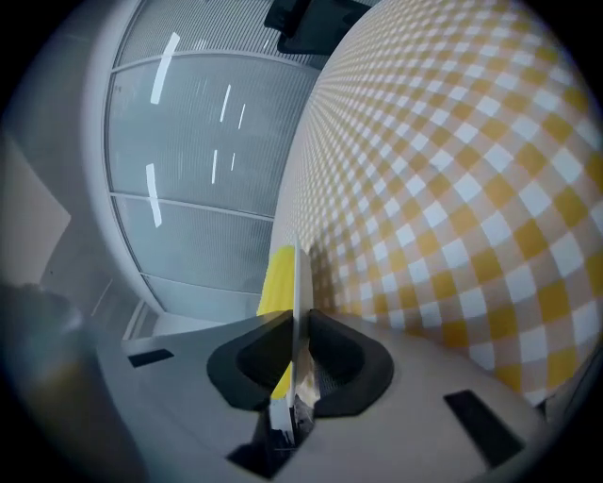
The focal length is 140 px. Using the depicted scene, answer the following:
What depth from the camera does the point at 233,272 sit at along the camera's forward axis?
1.412 meters

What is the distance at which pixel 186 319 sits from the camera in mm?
1901

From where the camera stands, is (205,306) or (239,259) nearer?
(239,259)

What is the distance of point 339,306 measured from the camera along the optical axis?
0.113 meters

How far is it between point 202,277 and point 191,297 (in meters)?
0.569

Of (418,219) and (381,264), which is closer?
(418,219)

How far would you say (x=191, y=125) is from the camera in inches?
24.26

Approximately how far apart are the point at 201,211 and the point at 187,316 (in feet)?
7.206

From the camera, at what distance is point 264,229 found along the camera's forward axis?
116.6cm

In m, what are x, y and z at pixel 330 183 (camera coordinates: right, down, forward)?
(0.036, -0.074, 0.174)

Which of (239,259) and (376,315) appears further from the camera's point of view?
(239,259)

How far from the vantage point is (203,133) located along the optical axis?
66.7 cm

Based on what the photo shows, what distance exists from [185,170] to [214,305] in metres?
1.780

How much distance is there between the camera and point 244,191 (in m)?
0.953

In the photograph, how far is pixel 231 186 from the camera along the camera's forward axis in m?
0.911

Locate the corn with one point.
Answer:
(278,278)

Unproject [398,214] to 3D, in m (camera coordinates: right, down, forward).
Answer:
(0.057, -0.016, 0.074)

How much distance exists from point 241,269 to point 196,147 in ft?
3.744
